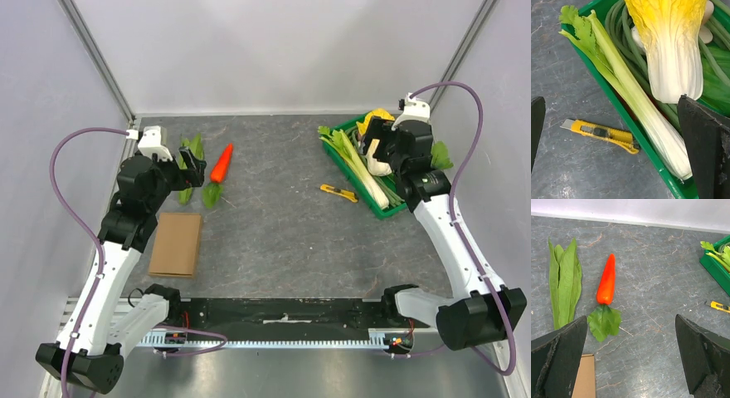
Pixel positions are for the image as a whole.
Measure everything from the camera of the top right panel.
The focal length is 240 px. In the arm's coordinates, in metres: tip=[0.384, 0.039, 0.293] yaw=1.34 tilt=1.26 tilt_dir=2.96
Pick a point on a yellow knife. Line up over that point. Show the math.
Yellow knife: pixel (601, 134)
Going straight down, the gripper lands at: (635, 138)
Error right in the image ≈ -0.063 m
Error up in the image ≈ 0.015 m
Image right, in the arm's axes = (cos(yaw), sin(yaw)) = (cos(1.34), sin(1.34)) = (0.229, 0.973)
Image up, in the arm's axes = (-sin(yaw), cos(yaw)) = (-0.973, 0.229)
Move = error right * image right + error up * image up = -0.063 * (0.229, 0.973) + 0.015 * (-0.973, 0.229) = (-0.029, -0.058) m
New position = tip + move = (0.384, 0.039) + (-0.029, -0.058) = (0.355, -0.019) m
Length of the move = sqrt((-0.029)^2 + (-0.058)^2) = 0.065 m
Lined up before the move (within 0.02 m)? 0.065 >= 0.02, so no
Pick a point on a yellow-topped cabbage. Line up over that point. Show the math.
Yellow-topped cabbage: pixel (669, 32)
Going straight down, the gripper lands at: (635, 138)
Error right in the image ≈ 0.057 m
Error up in the image ≈ 0.133 m
Image right, in the arm's axes = (cos(yaw), sin(yaw)) = (cos(1.34), sin(1.34)) = (0.229, 0.973)
Image up, in the arm's axes = (-sin(yaw), cos(yaw)) = (-0.973, 0.229)
Move = error right * image right + error up * image up = 0.057 * (0.229, 0.973) + 0.133 * (-0.973, 0.229) = (-0.116, 0.086) m
New position = tip + move = (0.384, 0.039) + (-0.116, 0.086) = (0.268, 0.125) m
Length of the move = sqrt((-0.116)^2 + 0.086^2) = 0.144 m
Lined up before the move (within 0.02 m)? 0.144 >= 0.02, so no
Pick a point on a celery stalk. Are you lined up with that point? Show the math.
Celery stalk: pixel (630, 95)
Going straight down, the gripper lands at: (635, 138)
Error right in the image ≈ -0.005 m
Error up in the image ≈ 0.064 m
Image right, in the arm's axes = (cos(yaw), sin(yaw)) = (cos(1.34), sin(1.34)) = (0.229, 0.973)
Image up, in the arm's axes = (-sin(yaw), cos(yaw)) = (-0.973, 0.229)
Move = error right * image right + error up * image up = -0.005 * (0.229, 0.973) + 0.064 * (-0.973, 0.229) = (-0.063, 0.010) m
New position = tip + move = (0.384, 0.039) + (-0.063, 0.010) = (0.321, 0.049) m
Length of the move = sqrt((-0.063)^2 + 0.010^2) = 0.064 m
Lined up (within 0.02 m)? 0.064 >= 0.02, so no
